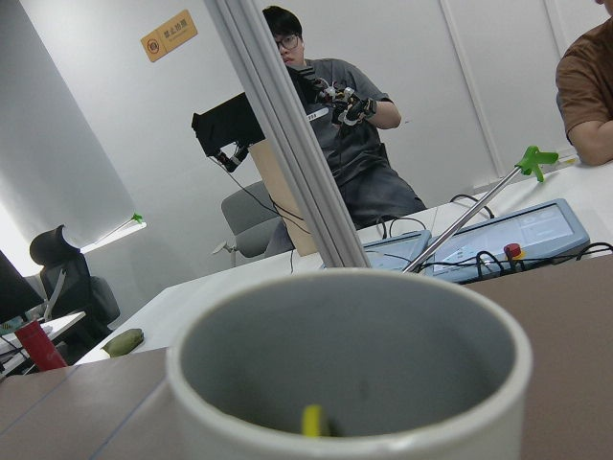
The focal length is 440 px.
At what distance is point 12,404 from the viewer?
105.3 centimetres

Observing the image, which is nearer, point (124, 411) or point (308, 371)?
point (308, 371)

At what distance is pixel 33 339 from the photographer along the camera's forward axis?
1219 millimetres

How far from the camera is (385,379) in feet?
0.47

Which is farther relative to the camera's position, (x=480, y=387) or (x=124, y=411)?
(x=124, y=411)

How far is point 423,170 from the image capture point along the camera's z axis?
250.5 centimetres

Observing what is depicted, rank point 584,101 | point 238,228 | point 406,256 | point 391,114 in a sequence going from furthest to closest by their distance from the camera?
1. point 238,228
2. point 391,114
3. point 584,101
4. point 406,256

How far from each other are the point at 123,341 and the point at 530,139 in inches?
83.11

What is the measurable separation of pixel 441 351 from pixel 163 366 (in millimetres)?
844

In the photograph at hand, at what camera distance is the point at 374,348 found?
142mm

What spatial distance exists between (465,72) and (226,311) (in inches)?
94.90

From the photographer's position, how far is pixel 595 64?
114.2 cm

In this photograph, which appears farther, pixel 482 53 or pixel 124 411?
pixel 482 53

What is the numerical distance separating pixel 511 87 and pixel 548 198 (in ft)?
4.64

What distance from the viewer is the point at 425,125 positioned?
2409 mm

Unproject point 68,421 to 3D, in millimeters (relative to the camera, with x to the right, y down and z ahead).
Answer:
(-451, 363, 832)

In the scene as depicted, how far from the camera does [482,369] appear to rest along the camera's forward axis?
12.2cm

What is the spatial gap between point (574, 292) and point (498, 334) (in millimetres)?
501

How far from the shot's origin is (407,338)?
5.42 inches

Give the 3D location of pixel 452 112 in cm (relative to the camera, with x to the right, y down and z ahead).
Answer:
(76.6, -61.3, 234.3)

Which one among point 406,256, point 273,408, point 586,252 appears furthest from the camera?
point 406,256

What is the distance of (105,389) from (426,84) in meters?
2.07

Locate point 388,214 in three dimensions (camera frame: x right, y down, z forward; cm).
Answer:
(27.0, -4.8, 148.4)
